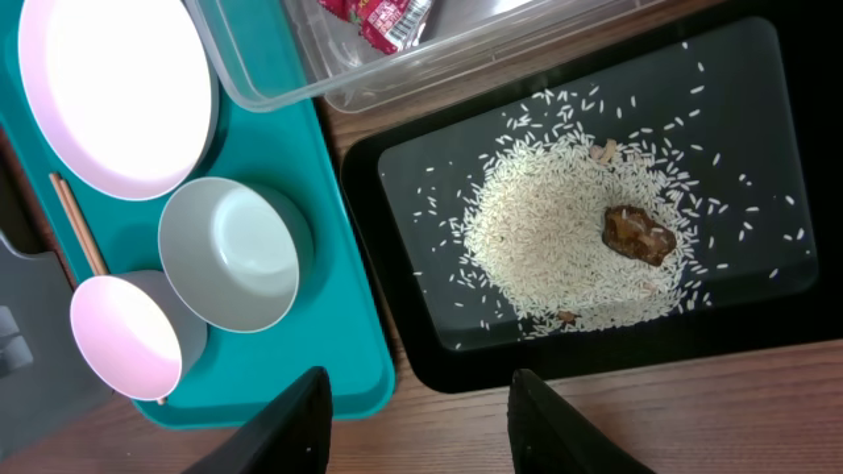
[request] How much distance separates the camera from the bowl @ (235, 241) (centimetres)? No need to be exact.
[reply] 36 centimetres
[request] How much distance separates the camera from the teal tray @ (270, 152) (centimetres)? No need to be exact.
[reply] 33 centimetres
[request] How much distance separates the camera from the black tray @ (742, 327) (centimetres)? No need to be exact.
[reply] 26 centimetres
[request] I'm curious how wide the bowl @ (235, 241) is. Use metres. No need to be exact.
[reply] 0.12 metres
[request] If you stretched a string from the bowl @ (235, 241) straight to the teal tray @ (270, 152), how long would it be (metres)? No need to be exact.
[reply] 0.08 metres
